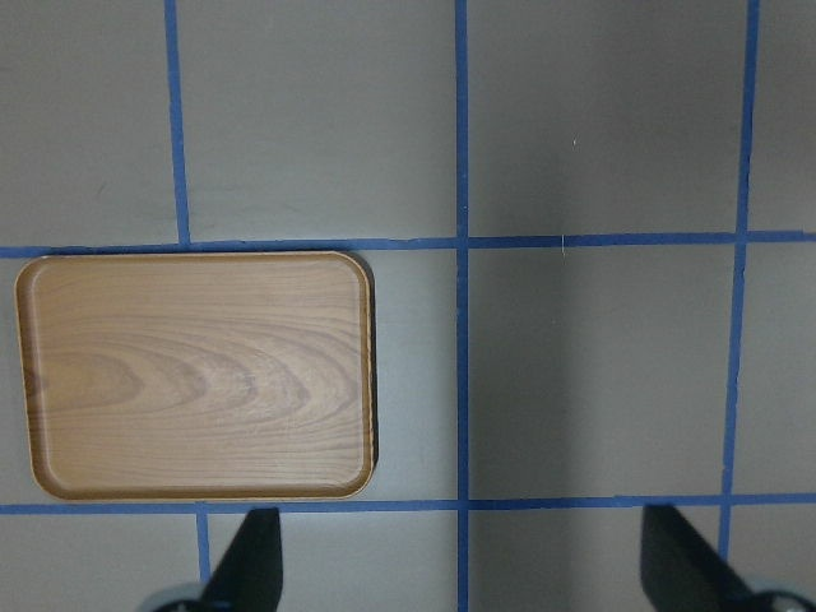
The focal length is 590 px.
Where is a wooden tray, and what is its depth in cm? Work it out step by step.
Position in the image: (188, 376)
Edges: (24, 379), (372, 374)
Size in the image = √((372 - 24)² + (379 - 374)²) = 348 px
Physical size ≈ 31.2 cm
Depth = focal length · physical size / size in the image = 590 · 31.2 / 348 = 52.9 cm
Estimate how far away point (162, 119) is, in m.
0.501
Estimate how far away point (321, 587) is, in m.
0.554
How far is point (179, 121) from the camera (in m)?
0.502
